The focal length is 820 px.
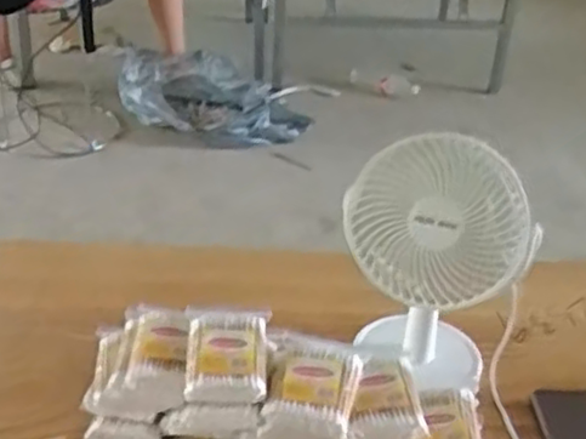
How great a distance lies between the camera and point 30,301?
30.36 inches

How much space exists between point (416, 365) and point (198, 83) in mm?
1635

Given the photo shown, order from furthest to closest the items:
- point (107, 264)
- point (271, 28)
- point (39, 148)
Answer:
1. point (271, 28)
2. point (39, 148)
3. point (107, 264)

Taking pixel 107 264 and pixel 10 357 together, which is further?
pixel 107 264

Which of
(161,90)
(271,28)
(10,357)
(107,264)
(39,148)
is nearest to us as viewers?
(10,357)

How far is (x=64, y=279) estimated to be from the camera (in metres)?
0.809

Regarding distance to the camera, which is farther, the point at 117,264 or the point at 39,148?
the point at 39,148

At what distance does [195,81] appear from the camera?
222.4 centimetres

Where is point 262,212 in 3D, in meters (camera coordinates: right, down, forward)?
(-0.077, -0.017, 2.080)

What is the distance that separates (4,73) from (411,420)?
204.5 centimetres

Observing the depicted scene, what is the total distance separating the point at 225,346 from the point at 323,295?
24.6 cm

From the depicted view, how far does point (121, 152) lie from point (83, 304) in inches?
53.75

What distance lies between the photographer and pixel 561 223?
2024 millimetres

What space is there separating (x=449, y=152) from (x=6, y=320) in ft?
1.401

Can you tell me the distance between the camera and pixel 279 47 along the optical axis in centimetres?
247.2

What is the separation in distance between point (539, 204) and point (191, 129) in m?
0.895

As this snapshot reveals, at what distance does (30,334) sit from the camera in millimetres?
736

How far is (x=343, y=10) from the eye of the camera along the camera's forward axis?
2.417 metres

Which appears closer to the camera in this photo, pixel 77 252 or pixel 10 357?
pixel 10 357

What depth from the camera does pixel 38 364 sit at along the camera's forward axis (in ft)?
2.321

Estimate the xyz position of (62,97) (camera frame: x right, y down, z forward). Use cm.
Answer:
(-63.0, -33.3, 221.0)

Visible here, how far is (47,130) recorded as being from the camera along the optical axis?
6.929 ft

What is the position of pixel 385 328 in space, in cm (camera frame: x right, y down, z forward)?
(8.5, 10.1, 76.1)
